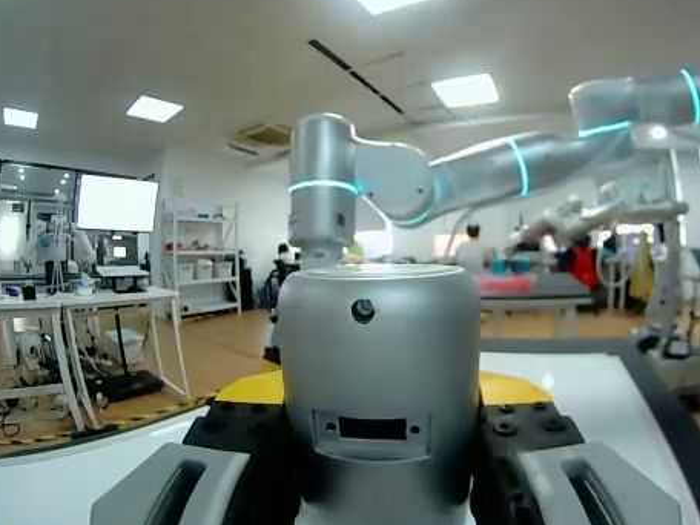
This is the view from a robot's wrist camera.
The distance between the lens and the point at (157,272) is 4.25m.
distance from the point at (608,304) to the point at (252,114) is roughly 5.43m
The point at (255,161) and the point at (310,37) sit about 3.51m from each other.
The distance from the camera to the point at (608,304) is 3.53m.
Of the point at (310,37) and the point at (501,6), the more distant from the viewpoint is the point at (310,37).
